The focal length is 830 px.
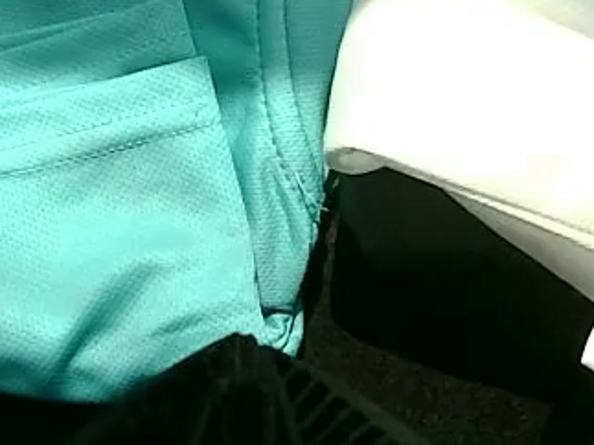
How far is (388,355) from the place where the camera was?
0.24 metres

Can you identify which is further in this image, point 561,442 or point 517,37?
point 561,442

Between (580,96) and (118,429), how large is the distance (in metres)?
0.13

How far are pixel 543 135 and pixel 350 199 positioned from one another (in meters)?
0.06

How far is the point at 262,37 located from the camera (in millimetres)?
220

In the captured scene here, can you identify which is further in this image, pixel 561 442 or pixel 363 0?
pixel 561 442

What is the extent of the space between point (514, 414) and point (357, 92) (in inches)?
4.57

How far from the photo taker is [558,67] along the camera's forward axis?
18.7 centimetres

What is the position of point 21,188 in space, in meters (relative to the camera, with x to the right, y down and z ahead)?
(-0.073, -0.009, 0.219)

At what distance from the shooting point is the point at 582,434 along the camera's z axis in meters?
0.25

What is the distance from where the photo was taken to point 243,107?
22.2cm

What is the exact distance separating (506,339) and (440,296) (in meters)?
0.03

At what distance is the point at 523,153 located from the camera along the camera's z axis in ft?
0.60

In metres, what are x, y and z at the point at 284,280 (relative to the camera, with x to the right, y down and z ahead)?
(-0.003, 0.015, 0.221)

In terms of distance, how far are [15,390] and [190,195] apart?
66 mm

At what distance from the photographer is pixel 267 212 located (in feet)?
0.73

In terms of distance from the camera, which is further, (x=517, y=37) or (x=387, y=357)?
(x=387, y=357)

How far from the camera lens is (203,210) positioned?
22.0 centimetres

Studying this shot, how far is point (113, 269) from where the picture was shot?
0.705 ft

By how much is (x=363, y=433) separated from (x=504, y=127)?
0.309ft

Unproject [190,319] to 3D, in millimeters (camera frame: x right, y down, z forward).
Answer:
(-27, 24, 210)
